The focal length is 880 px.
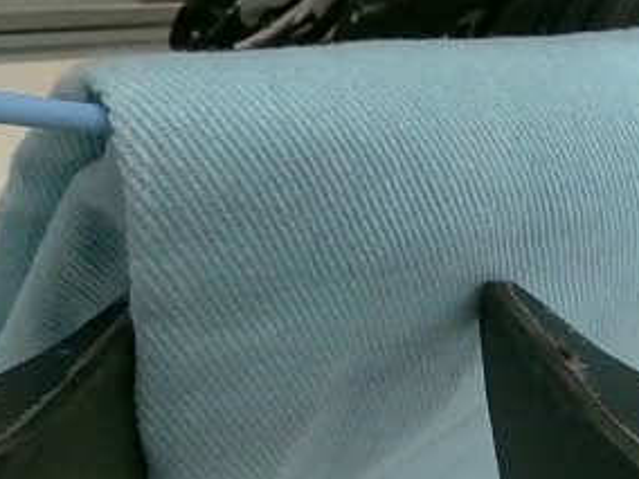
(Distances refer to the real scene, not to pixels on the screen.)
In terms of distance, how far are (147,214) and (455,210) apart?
0.045 meters

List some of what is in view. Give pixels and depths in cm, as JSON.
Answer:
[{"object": "trousers", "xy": [529, 176], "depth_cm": 13.5}]

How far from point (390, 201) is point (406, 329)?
0.94 inches

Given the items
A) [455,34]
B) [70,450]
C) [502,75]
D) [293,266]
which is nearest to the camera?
[70,450]

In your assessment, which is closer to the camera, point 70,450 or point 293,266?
point 70,450

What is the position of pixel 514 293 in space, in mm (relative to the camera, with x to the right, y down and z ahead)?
(30, 8, 136)

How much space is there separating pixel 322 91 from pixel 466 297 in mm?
41

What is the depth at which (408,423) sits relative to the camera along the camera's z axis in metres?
0.157

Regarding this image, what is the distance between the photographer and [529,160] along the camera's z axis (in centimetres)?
13.5

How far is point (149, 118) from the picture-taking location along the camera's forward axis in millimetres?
108

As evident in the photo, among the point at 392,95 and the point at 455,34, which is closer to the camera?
the point at 392,95

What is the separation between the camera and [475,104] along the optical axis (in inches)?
5.24

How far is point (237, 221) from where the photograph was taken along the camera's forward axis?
0.113 m

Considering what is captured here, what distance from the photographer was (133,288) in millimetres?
111

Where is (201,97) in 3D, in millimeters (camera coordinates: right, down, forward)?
(-15, -18, 112)

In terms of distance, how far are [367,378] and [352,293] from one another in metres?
0.020

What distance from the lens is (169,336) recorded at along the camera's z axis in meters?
0.116

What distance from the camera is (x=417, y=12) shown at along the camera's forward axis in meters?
0.346
